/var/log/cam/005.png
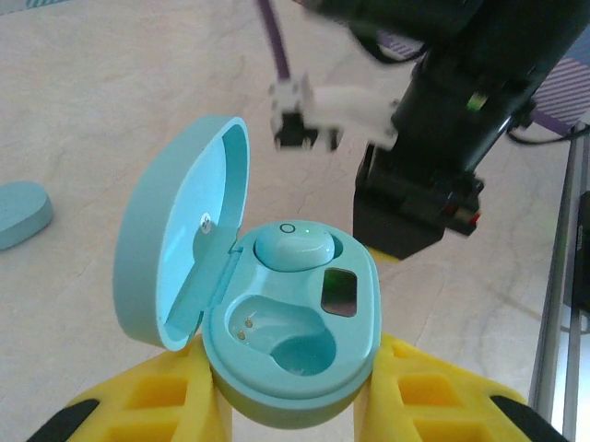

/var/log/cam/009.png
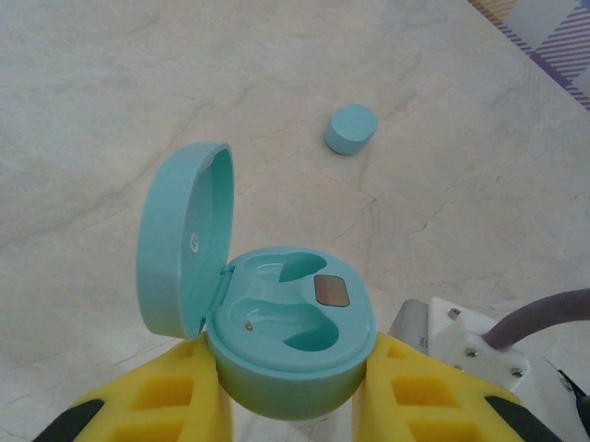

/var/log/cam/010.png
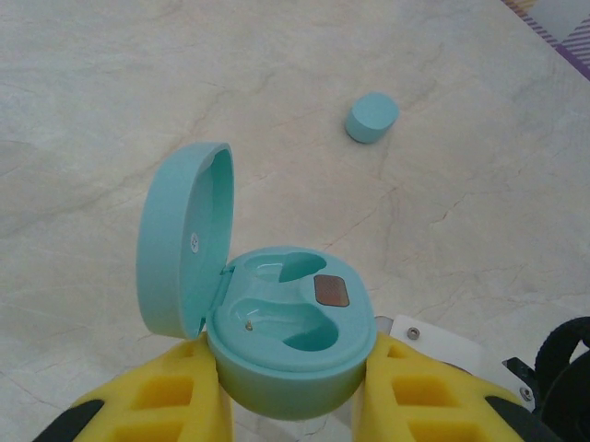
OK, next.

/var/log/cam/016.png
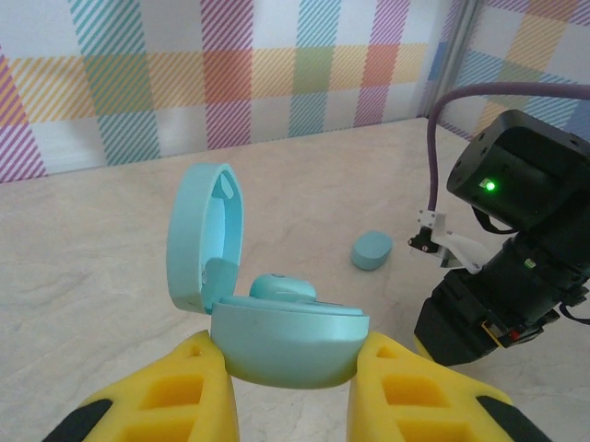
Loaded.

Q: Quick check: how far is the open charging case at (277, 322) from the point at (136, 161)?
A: 62.1 cm
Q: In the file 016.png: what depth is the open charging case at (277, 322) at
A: 7.4 cm
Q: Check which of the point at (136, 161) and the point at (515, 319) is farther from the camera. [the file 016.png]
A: The point at (136, 161)
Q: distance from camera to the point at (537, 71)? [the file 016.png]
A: 73.1 cm
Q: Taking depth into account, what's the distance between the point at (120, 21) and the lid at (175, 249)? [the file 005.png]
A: 55.4 cm
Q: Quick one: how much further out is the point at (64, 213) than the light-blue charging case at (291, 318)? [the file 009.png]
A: 16.9 cm
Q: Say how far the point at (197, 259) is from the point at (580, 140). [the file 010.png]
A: 56.8 cm
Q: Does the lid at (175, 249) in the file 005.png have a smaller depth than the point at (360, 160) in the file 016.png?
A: Yep
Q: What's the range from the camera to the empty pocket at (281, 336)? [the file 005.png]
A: 8.0 cm
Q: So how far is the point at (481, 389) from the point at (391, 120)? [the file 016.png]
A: 90.8 cm
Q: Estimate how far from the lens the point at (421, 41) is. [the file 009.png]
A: 53.2 cm
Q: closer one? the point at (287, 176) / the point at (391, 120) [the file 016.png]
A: The point at (287, 176)
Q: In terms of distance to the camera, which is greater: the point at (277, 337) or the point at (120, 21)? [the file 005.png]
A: The point at (120, 21)
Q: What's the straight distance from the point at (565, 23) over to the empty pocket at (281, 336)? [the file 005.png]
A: 16.6 cm
